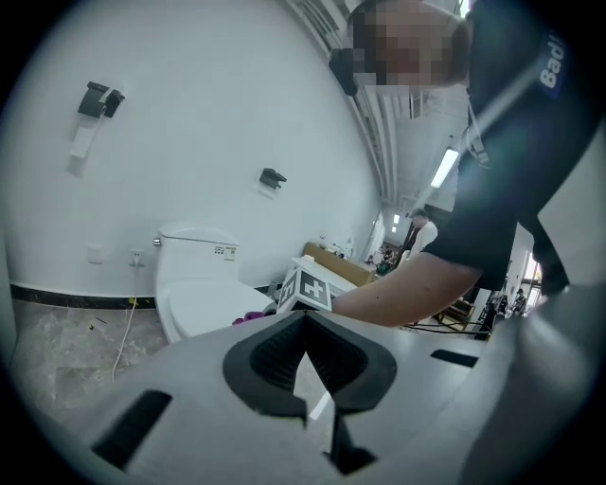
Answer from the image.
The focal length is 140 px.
Q1. How far is the point at [171, 210] from me, looking through this camera?
A1. Maybe 60.7 cm.

Q2. is the point at [356, 163] closer than 300 cm to the camera
A2. Yes.

Q3. Who's closer to the camera, the point at [391, 147] or the point at [315, 111]?
A3. It's the point at [315, 111].

Q4. Is the point at [342, 177] out past 430 cm from the camera?
A4. No.

Q5. Is the point at [274, 160] further away from the camera than the point at [242, 297]?
A5. Yes.

